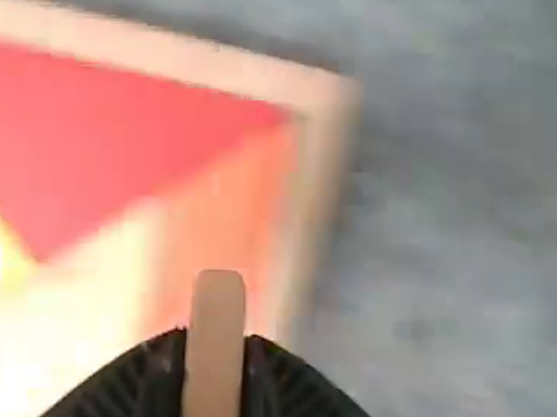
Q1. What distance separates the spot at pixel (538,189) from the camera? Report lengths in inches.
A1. About 6.6 inches from the camera.

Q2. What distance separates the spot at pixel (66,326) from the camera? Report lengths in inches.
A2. About 6.7 inches from the camera.

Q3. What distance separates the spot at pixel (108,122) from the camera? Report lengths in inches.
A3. About 6.0 inches from the camera.

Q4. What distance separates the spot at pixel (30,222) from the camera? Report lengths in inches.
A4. About 6.3 inches from the camera.

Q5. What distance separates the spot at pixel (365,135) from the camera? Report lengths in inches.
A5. About 6.4 inches from the camera.

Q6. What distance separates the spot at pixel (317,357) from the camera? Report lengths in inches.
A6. About 7.1 inches from the camera.

